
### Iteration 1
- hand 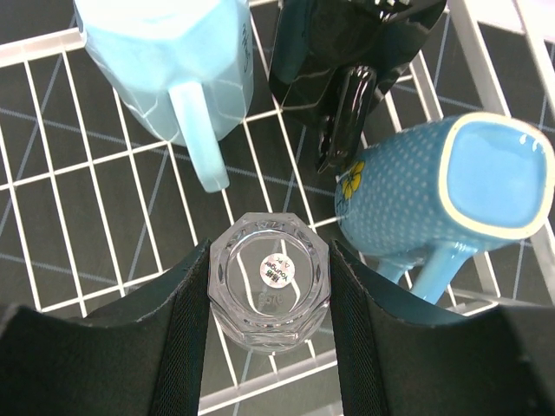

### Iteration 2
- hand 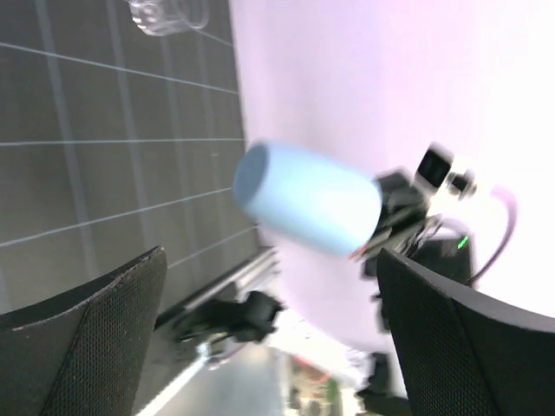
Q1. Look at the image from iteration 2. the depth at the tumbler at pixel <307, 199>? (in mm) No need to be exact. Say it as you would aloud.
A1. two hundred forty-eight millimetres

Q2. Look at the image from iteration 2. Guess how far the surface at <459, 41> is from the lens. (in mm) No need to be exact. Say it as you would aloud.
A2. six hundred sixty-three millimetres

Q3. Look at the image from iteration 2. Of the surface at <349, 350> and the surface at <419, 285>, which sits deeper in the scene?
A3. the surface at <349, 350>

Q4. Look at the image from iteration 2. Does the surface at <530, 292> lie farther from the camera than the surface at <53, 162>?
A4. yes

